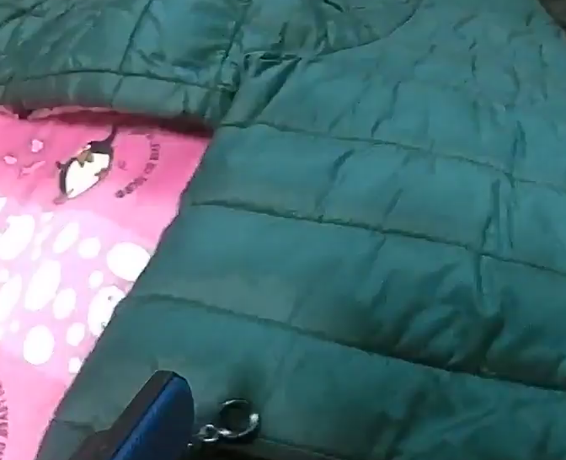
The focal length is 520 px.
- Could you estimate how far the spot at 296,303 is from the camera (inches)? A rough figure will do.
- 7 inches
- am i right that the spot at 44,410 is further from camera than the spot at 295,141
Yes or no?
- no
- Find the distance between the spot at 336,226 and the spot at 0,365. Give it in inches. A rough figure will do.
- 6 inches
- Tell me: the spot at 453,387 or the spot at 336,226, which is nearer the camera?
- the spot at 453,387
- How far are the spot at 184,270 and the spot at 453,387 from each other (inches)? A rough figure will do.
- 4 inches
